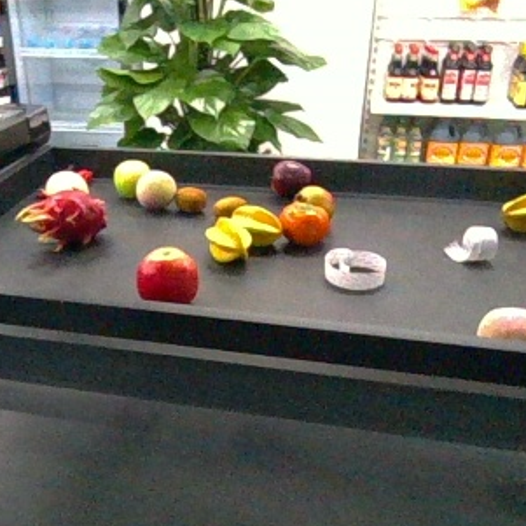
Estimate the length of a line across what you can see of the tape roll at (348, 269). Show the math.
True size ~ 9.2 cm
Endpoints: (325, 269), (385, 269)
Size in pixels = 385 - 325 = 60 px
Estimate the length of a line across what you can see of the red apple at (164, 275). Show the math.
True size ~ 9.0 cm
Endpoints: (137, 275), (198, 275)
Size in pixels = 198 - 137 = 61 px
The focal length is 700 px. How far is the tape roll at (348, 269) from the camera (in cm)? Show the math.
Distance from the camera = focal length * true size / size in pixels = 700 * 9.2 / 60 = 107.3 cm
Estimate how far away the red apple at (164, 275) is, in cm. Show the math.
Distance from the camera = focal length * true size / size in pixels = 700 * 9.0 / 61 = 103.3 cm
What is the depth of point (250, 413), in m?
0.818
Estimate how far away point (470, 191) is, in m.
1.436
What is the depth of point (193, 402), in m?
0.834
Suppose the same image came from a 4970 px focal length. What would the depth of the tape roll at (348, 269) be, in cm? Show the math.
Distance from the camera = focal length * true size / size in pixels = 4970 * 9.2 / 60 = 762.1 cm
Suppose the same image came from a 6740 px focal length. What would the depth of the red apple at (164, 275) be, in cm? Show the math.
Distance from the camera = focal length * true size / size in pixels = 6740 * 9.0 / 61 = 994.4 cm
